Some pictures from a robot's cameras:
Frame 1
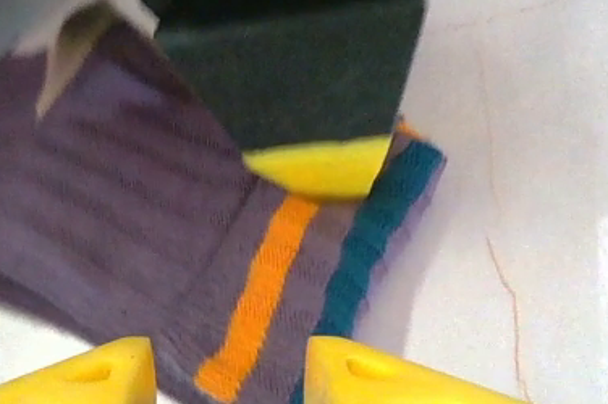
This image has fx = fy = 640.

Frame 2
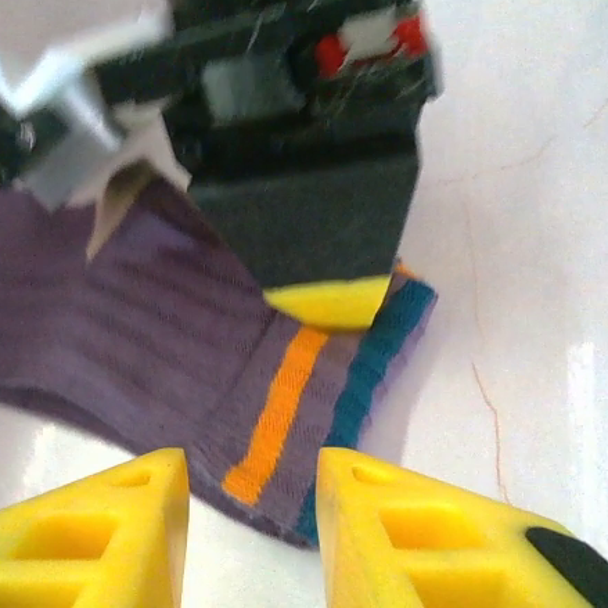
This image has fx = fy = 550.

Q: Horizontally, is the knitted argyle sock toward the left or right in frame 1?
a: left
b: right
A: a
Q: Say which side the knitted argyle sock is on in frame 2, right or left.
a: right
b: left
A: b
